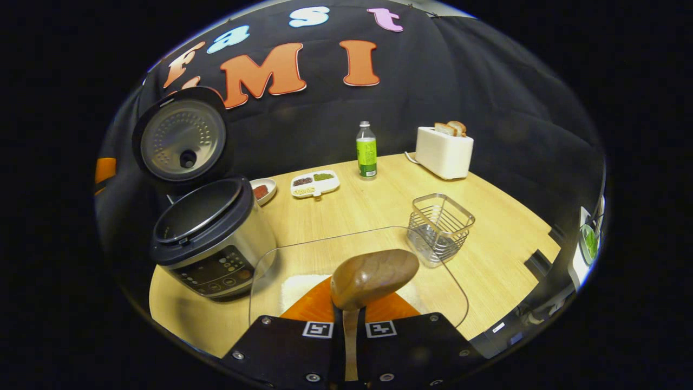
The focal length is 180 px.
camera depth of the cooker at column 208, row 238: 15 cm
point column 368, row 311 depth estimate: 8 cm
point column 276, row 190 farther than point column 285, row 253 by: 27 cm
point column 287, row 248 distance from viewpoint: 33 cm
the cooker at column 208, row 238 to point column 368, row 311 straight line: 19 cm
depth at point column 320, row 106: 61 cm
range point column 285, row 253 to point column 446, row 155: 53 cm
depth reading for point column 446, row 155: 45 cm
